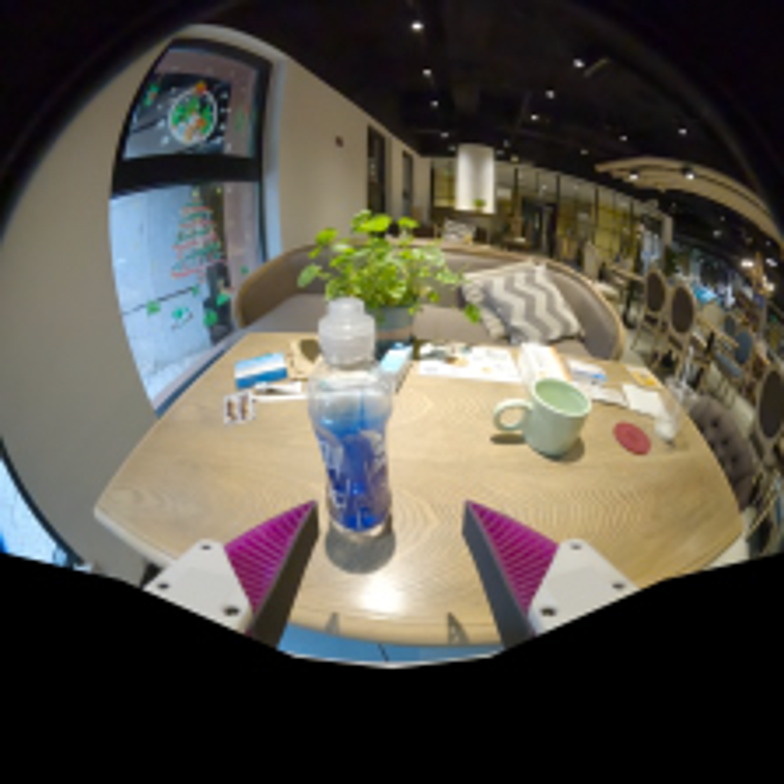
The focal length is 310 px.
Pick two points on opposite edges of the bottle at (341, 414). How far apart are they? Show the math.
Real size ~ 6.2 cm
Edge pixels: (309, 414), (390, 414)
Apparent size = 390 - 309 = 81 px
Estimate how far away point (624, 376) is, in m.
0.63
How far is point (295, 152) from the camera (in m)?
1.55
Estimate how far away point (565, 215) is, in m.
4.70
